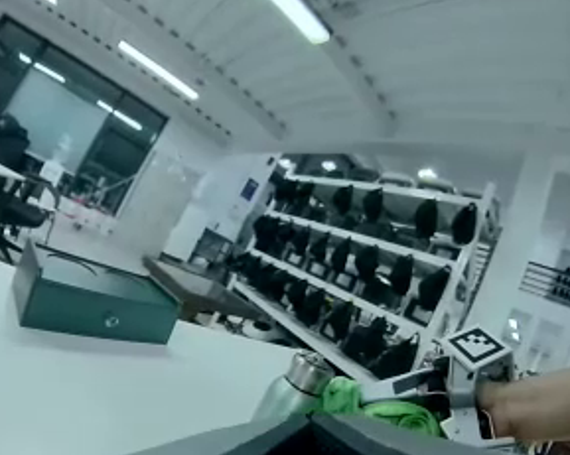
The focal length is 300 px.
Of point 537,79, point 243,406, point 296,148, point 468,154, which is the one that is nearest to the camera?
point 243,406

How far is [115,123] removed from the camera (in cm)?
428.3

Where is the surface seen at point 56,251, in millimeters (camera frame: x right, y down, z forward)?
(-378, 30, 432)

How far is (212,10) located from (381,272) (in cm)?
297.8

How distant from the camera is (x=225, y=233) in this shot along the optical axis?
14.895ft

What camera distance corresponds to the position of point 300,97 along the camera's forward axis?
11.705ft

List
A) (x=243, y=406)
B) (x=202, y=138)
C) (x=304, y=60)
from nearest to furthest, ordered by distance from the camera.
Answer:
(x=243, y=406) → (x=304, y=60) → (x=202, y=138)

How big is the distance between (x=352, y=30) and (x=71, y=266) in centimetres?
261.0

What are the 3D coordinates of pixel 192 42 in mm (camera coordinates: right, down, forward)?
(-1144, -2293, 3389)

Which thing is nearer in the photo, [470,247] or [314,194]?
[470,247]

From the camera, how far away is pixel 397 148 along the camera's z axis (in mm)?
3092

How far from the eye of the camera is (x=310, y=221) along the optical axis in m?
2.52

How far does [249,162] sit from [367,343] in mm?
3551

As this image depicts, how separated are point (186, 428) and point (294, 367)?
0.15 meters

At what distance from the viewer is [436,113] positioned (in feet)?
8.49

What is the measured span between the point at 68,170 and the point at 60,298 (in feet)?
15.96

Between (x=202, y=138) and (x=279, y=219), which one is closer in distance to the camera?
(x=279, y=219)

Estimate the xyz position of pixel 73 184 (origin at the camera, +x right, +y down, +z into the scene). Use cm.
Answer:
(-318.7, -72.2, 408.4)

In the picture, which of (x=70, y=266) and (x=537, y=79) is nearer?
(x=70, y=266)

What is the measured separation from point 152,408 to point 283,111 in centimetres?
426.3

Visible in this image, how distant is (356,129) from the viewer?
3436 millimetres

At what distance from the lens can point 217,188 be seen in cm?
450.6

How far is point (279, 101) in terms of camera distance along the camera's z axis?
12.816 feet
